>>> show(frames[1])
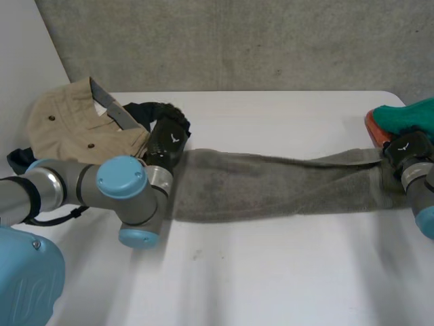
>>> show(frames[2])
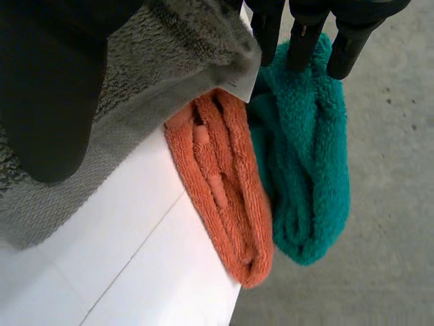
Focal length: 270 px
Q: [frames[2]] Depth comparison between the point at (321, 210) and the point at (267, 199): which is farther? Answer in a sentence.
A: Comparing the point at (321, 210) with the point at (267, 199), the object at greater depth is the point at (267, 199).
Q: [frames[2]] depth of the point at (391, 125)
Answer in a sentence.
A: The point at (391, 125) is at a depth of 54.4 cm.
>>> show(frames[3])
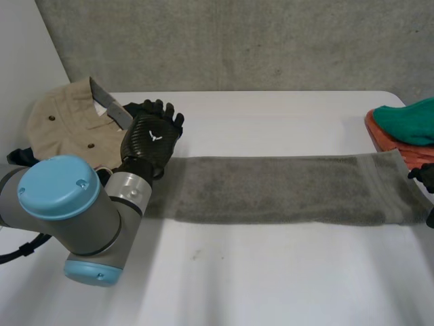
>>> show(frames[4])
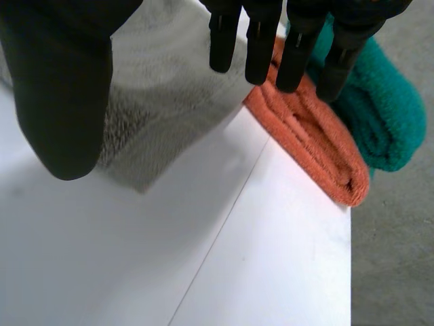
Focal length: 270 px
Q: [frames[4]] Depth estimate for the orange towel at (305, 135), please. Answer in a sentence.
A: The orange towel at (305, 135) appears at a camera distance of 27.1 cm.
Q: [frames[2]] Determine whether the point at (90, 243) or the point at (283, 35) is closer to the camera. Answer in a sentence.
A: Between the point at (90, 243) and the point at (283, 35), the one that comes first in depth is the point at (90, 243).
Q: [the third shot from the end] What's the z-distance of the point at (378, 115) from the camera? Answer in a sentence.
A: Measured from the camera, the point at (378, 115) is 54.3 cm away.
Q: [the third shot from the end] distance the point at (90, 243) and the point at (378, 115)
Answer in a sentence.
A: The vector from the point at (90, 243) to the point at (378, 115) has a length of 58.4 cm.
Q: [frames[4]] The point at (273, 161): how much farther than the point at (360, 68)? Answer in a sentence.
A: Seen from the camera, the point at (273, 161) lies further off than the point at (360, 68) by about 4.1 cm.
